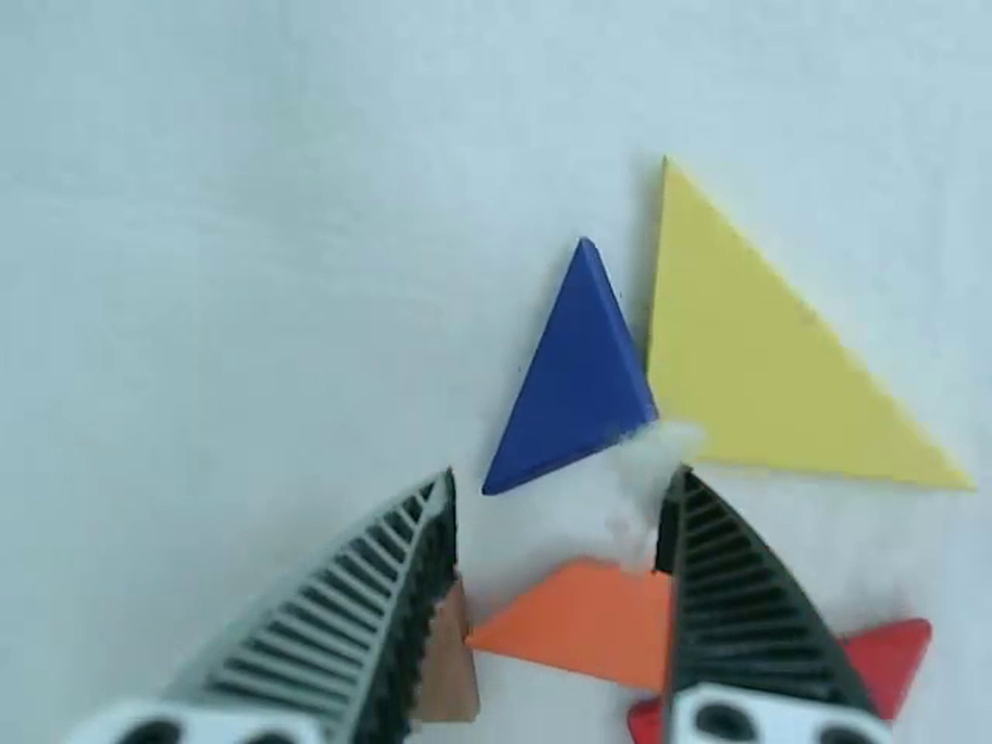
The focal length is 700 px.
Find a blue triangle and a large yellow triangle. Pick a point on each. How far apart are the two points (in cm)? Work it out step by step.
Blue triangle: at (572, 380), depth ≈ 17.1 cm
Large yellow triangle: at (760, 365), depth ≈ 16.0 cm
Difference in the image plane ≈ 4.2 cm
Depth difference = 17.1 − 16.0 = 1.1 cm
Total distance = √(difference in the image plane² + depth difference²) = √(4.2² + 1.1²) = 4.3 cm
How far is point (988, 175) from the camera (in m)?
0.15
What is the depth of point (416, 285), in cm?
18.9
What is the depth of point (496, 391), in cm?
18.2
